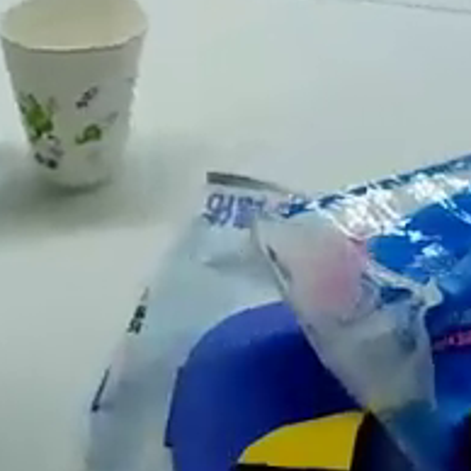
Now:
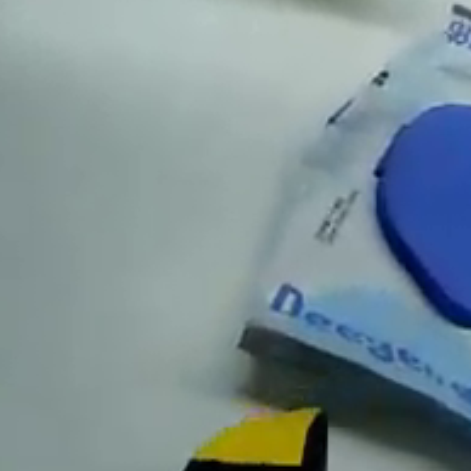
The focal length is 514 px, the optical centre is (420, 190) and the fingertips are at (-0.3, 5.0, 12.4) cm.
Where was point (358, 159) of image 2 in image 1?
[139, 442]
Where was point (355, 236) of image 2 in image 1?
out of view
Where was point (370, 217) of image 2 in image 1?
out of view
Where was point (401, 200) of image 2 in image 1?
out of view
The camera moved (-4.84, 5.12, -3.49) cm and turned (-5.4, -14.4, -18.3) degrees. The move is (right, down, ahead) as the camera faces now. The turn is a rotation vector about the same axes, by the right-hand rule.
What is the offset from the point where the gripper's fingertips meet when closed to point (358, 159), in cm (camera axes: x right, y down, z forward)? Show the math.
Same point in image 1: (139, 442)
Lens distortion: too large to triangulate
Depth by eye ~ 19.3 cm
Right of the camera = (x - centre x) * depth / focal length = (358 - 420) * 19.3 / 514 = -2.3 cm
Down from the camera = (y - centre y) * depth / focal length = (159 - 190) * 19.3 / 514 = -1.2 cm
Offset = (right, down, depth) - fingertips = (-2.3, -1.2, 19.3) - (-0.3, 5.0, 12.4) = (-2.0, -6.2, 6.9) cm
Between the fingers? no
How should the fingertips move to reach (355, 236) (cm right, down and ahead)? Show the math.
Same point in image 1: out of view, so can't triangulate
Depth by eye ~ 17.4 cm
Right of the camera = (x - centre x) * depth / focal length = (355 - 420) * 17.4 / 514 = -2.2 cm
Down from the camera = (y - centre y) * depth / focal length = (236 - 190) * 17.4 / 514 = 1.6 cm
Offset = (right, down, depth) - fingertips = (-2.2, 1.6, 17.4) - (-0.3, 5.0, 12.4) = (-1.9, -3.4, 5.0) cm
Between the fingers? no
